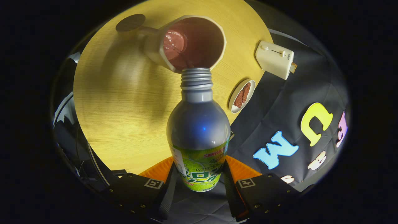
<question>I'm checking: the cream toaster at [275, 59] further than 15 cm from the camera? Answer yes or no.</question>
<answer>yes</answer>
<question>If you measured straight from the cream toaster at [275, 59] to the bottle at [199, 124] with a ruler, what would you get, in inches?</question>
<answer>approximately 17.8 in</answer>
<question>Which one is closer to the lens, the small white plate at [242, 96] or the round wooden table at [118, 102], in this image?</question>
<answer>the round wooden table</answer>
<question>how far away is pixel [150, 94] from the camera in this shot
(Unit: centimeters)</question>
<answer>approximately 20.0 cm</answer>
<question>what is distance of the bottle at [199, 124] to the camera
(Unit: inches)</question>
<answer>approximately 3.0 in</answer>
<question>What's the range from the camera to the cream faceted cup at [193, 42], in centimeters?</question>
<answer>approximately 13.0 cm</answer>
